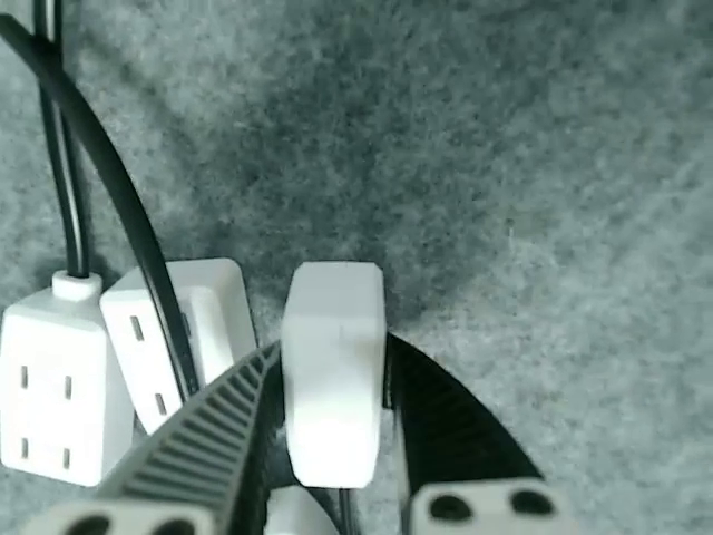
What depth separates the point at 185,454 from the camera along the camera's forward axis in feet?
0.281

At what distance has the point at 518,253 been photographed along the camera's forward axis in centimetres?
12.5

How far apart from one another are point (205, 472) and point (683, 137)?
0.119 m

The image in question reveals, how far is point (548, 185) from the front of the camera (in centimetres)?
11.9

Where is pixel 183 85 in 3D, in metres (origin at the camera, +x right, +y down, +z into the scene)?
(-0.041, -0.044, 0.120)

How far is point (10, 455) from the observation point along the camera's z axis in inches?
5.38

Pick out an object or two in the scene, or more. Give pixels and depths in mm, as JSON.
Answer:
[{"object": "white socket block", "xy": [331, 414], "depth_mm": 112}]

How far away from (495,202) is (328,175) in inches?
1.61

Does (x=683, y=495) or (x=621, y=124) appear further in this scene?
(x=683, y=495)

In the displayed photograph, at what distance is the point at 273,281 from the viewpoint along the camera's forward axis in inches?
5.34

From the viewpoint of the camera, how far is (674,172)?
0.376ft

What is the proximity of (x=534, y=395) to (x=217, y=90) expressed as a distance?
113mm

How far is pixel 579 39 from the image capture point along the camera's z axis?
10.8cm

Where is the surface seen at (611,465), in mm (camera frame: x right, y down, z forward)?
(73, 55, 143)

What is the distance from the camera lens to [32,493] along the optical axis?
0.572 feet

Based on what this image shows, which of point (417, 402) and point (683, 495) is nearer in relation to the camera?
point (417, 402)

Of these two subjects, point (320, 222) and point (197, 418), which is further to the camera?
point (320, 222)

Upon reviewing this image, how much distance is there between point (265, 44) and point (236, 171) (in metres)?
0.030
